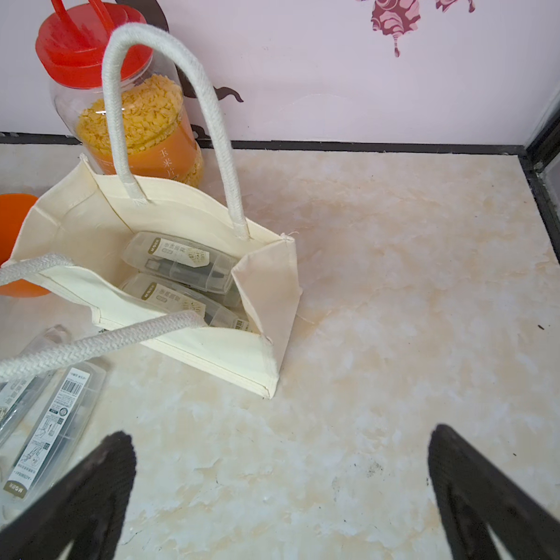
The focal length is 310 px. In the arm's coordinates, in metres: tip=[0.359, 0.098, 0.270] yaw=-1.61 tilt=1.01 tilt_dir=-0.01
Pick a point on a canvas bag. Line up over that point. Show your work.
Canvas bag: at (85, 218)
Where the gripper would land: (292, 467)
Offset right in the image ≈ -0.209 m
Offset up in the image ≈ 0.201 m
Image right, in the arm's axes = (cos(yaw), sin(yaw)) = (cos(-1.61), sin(-1.61)) = (-0.039, -0.999)
Image up, in the arm's axes = (-sin(yaw), cos(yaw)) = (0.999, -0.039)
Move = offset right * image right + offset up * image up = -0.209 * (-0.039, -0.999) + 0.201 * (0.999, -0.039) = (0.209, 0.201) m
Goal = tip + move = (0.359, 0.098) + (0.209, 0.201) = (0.568, 0.299) m
Distance to move = sqrt(0.209^2 + 0.201^2) = 0.290 m
Lined up already (within 0.02 m)? 0.290 >= 0.02, so no
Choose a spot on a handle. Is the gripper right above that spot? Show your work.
Handle: at (135, 33)
Where the gripper would land: (292, 467)
Offset right in the image ≈ -0.090 m
Offset up in the image ≈ 0.205 m
Image right, in the arm's axes = (cos(yaw), sin(yaw)) = (cos(-1.61), sin(-1.61)) = (-0.039, -0.999)
Image up, in the arm's axes = (-sin(yaw), cos(yaw)) = (0.999, -0.039)
Move = offset right * image right + offset up * image up = -0.090 * (-0.039, -0.999) + 0.205 * (0.999, -0.039) = (0.208, 0.082) m
Goal = tip + move = (0.359, 0.098) + (0.208, 0.082) = (0.567, 0.180) m
Distance to move = sqrt(0.208^2 + 0.082^2) = 0.224 m
Lined up (within 0.02 m)? 0.224 >= 0.02, so no
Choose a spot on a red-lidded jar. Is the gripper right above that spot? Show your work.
Red-lidded jar: at (73, 36)
Where the gripper would land: (292, 467)
Offset right in the image ≈ -0.208 m
Offset up in the image ≈ 0.330 m
Image right, in the arm's axes = (cos(yaw), sin(yaw)) = (cos(-1.61), sin(-1.61)) = (-0.039, -0.999)
Image up, in the arm's axes = (-sin(yaw), cos(yaw)) = (0.999, -0.039)
Move = offset right * image right + offset up * image up = -0.208 * (-0.039, -0.999) + 0.330 * (0.999, -0.039) = (0.338, 0.195) m
Goal = tip + move = (0.359, 0.098) + (0.338, 0.195) = (0.697, 0.293) m
Distance to move = sqrt(0.338^2 + 0.195^2) = 0.390 m
Lined up (within 0.02 m)? 0.390 >= 0.02, so no
